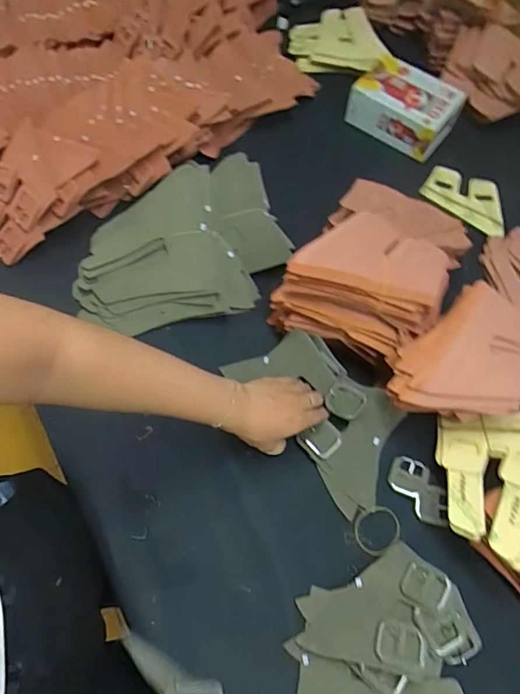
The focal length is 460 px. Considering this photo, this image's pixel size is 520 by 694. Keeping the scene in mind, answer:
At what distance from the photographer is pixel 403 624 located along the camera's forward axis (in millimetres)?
467

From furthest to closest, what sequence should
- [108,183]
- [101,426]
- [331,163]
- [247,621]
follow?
1. [331,163]
2. [108,183]
3. [101,426]
4. [247,621]

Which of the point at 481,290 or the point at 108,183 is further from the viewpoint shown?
the point at 108,183

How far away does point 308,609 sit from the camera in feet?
1.662

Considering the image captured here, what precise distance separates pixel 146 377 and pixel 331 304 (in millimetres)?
255

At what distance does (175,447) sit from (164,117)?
0.478 metres

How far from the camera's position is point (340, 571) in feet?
1.735

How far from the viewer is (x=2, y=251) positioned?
0.678 meters

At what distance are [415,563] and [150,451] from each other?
1.097 ft

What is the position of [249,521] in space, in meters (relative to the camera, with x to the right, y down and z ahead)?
(-0.013, 0.209, 0.556)

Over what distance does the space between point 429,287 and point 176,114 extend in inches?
17.59

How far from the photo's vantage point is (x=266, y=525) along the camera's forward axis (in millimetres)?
554

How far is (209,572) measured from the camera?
1.731 ft

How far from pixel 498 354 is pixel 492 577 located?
0.845ft

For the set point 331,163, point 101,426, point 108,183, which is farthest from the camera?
point 331,163

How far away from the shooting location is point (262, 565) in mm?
535

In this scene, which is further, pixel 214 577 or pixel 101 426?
pixel 101 426

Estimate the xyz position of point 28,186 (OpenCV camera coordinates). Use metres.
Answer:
(-0.321, -0.221, 0.642)

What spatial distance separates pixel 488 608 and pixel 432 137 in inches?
26.48

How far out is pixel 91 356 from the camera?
355 millimetres

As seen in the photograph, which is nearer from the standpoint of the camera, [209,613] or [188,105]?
[209,613]

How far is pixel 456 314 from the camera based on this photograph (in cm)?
54.0

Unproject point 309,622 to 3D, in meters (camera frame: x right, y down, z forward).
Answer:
(0.053, 0.295, 0.497)
